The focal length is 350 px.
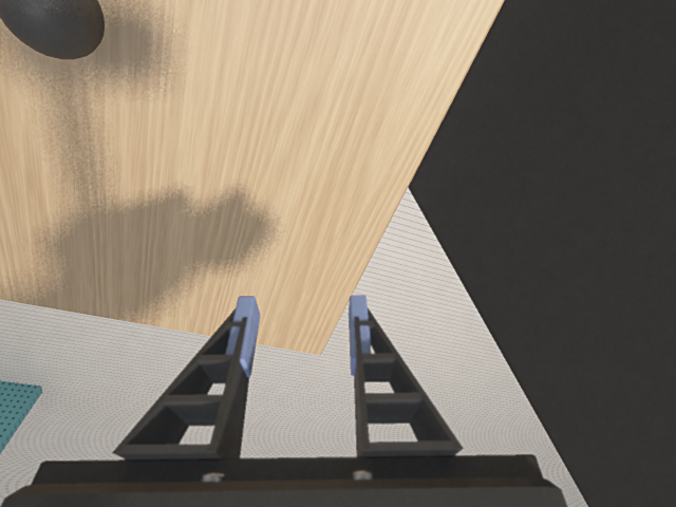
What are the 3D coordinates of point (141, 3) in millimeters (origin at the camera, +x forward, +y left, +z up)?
(188, 107, 136)

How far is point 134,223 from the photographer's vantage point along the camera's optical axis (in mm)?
264

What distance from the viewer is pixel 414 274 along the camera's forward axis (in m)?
1.320

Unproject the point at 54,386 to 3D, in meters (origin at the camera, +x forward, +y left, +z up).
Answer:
(1.537, 1.257, -0.588)

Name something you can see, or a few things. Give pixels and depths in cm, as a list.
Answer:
- ball [56,25]: 15.9 cm

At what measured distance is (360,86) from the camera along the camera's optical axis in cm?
22.0

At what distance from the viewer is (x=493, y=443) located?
2.185 metres

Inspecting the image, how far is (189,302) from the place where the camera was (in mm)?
314

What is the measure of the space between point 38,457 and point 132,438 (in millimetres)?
2603

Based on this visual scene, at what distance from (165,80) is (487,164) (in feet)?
1.945

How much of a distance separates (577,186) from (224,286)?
46.0 centimetres

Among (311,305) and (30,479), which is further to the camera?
(30,479)

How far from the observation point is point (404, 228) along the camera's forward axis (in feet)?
3.925

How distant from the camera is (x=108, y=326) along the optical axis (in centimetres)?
135.6

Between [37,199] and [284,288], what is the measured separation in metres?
0.192

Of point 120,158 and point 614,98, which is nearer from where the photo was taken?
point 120,158

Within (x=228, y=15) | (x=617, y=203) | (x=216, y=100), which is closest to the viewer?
(x=228, y=15)

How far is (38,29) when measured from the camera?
0.158 m
